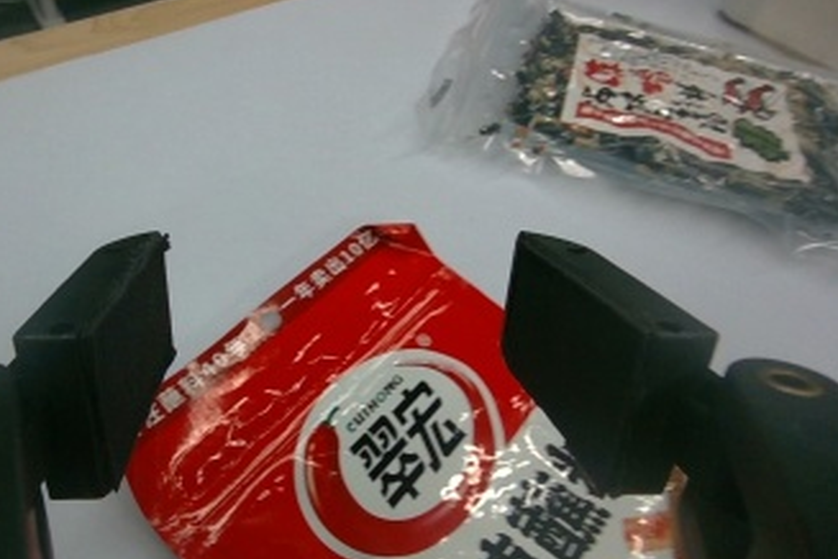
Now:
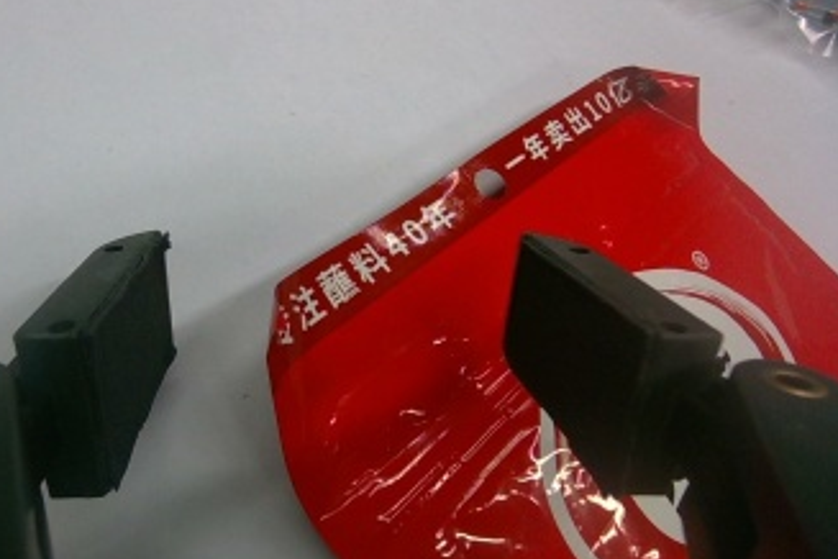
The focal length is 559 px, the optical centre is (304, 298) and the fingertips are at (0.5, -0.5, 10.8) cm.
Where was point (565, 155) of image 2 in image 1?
[325, 291]
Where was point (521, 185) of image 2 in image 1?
[293, 318]
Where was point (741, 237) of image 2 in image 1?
[459, 318]
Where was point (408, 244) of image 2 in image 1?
[216, 368]
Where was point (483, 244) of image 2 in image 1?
[266, 362]
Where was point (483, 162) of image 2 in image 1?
[266, 307]
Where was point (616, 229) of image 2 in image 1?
[362, 332]
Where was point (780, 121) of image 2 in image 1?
[506, 227]
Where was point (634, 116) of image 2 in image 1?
[378, 254]
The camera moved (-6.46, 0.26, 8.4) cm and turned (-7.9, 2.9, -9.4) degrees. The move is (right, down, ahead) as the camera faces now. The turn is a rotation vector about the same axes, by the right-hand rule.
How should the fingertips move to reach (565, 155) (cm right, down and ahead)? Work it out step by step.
Match in image 1: (325, 291)
Lens distortion: small
With the camera's turn undone = (325, 291) rotated by (7.9, -2.9, 9.4) degrees = (304, 215)
Shift in x = 304 - 565 = -261 px
Pixels from centre = 304 - 304 = 0 px
Depth = (focal length · move right - pixels from centre · move ahead) / shift = (559 · (-6.46) - 0 · 8.4) / (-261) = (-3611.14 - 0) / (-261) = -3611.14 / (-261) = 13.8 cm
Right of the camera = (x - centre x) · depth / focal length = (565 - 304) · 13.8 / 559 = 6.4 cm
Down from the camera = (y - centre y) · depth / focal length = (155 - 298) · 13.8 / 559 = -3.5 cm
From the fingertips = (right, down, depth) - fingertips = (6.4, -3.5, 13.8) - (0.5, -0.5, 10.8) = (5.9, -3.0, 3.0) cm
Between the fingers? no
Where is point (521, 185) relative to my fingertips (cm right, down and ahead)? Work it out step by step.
Match in image 1: (293, 318)
Lens distortion: small
With the camera's turn undone = (293, 318) rotated by (7.9, -2.9, 9.4) degrees = (268, 237)
Shift in x = 268 - 521 = -253 px
Pixels from centre = 268 - 304 = -36 px
Depth = (focal length · move right - pixels from centre · move ahead) / shift = (559 · (-6.46) - (-36) · 8.4) / (-253) = (-3611.14 - (-302.4)) / (-253) = -3308.74 / (-253) = 13.1 cm
Right of the camera = (x - centre x) · depth / focal length = (521 - 304) · 13.1 / 559 = 5.1 cm
Down from the camera = (y - centre y) · depth / focal length = (185 - 298) · 13.1 / 559 = -2.6 cm
From the fingertips = (right, down, depth) - fingertips = (5.1, -2.6, 13.1) - (0.5, -0.5, 10.8) = (4.6, -2.1, 2.3) cm
Between the fingers? no
